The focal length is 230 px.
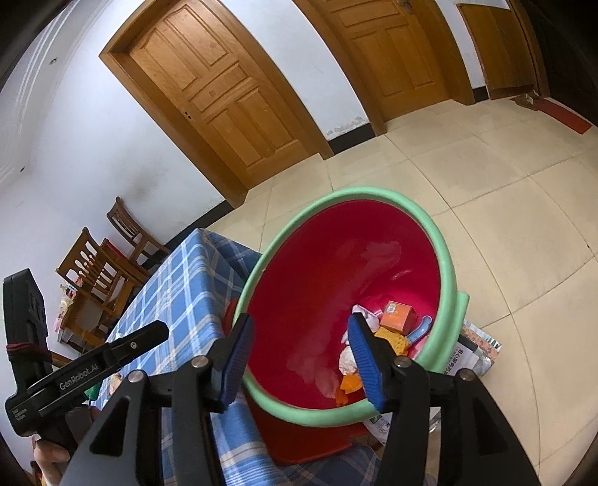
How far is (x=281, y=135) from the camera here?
168.8 cm

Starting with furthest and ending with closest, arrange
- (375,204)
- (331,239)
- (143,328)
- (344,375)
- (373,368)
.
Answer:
(344,375)
(331,239)
(375,204)
(143,328)
(373,368)

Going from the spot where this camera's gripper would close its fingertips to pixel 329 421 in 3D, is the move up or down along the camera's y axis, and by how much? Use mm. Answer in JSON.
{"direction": "down", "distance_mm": 81}

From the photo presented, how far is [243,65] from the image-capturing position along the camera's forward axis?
1.222 metres

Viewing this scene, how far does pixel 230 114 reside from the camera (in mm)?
1529

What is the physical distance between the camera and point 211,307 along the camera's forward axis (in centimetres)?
25.7

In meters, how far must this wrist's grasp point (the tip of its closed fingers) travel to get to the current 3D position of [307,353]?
0.243

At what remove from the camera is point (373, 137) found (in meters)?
1.474

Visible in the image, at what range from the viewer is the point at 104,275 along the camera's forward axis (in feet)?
4.157

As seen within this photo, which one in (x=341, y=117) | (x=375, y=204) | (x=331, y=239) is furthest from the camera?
(x=341, y=117)

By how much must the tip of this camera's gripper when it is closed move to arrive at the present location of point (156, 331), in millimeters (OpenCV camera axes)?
(-118, 22, 26)

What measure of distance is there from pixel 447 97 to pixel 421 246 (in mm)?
2089

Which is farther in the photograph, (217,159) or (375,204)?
(217,159)

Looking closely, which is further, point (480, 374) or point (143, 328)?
point (480, 374)

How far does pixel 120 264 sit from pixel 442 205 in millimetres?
2093

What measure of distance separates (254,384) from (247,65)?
1900 mm

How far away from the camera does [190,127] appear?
60.60 inches

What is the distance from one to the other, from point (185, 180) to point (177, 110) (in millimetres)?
651

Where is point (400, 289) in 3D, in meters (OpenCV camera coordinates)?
(0.176, 0.053, 0.372)

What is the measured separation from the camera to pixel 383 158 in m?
1.250

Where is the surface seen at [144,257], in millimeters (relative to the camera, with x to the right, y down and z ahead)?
(-1904, -32, 2357)

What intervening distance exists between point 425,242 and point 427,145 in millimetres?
1296

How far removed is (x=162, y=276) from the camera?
419 mm

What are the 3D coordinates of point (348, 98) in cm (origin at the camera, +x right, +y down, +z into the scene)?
(33.7, -111.3, 127.3)

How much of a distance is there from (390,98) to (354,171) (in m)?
0.836

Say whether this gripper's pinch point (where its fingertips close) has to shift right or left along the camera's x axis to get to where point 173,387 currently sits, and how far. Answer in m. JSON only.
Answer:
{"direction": "left", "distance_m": 0.043}

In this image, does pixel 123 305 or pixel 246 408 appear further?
pixel 123 305
